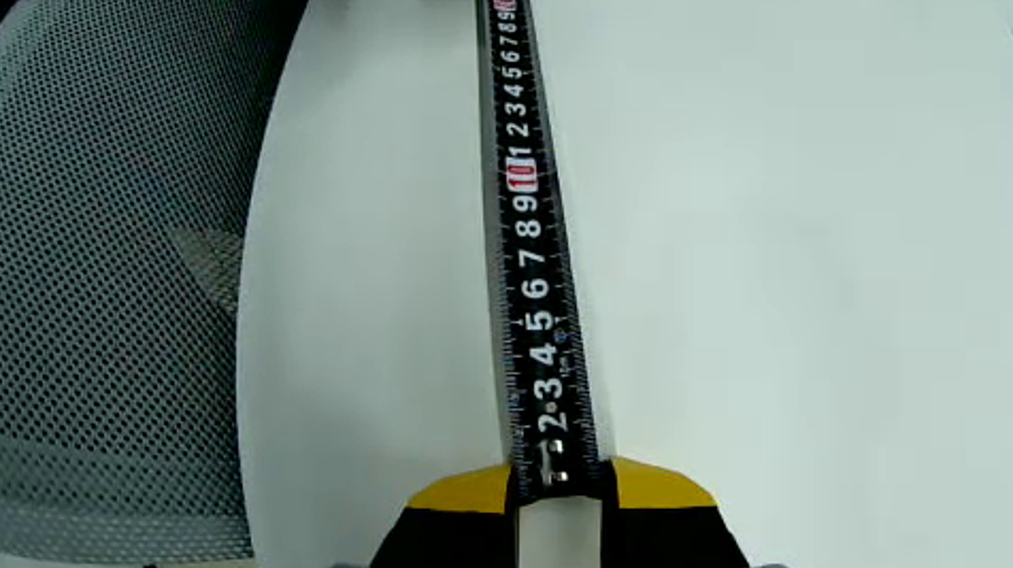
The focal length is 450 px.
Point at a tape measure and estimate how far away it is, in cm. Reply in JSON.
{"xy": [537, 322], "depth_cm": 12.8}
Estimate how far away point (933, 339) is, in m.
0.129
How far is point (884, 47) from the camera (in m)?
0.178
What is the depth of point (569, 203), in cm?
15.3
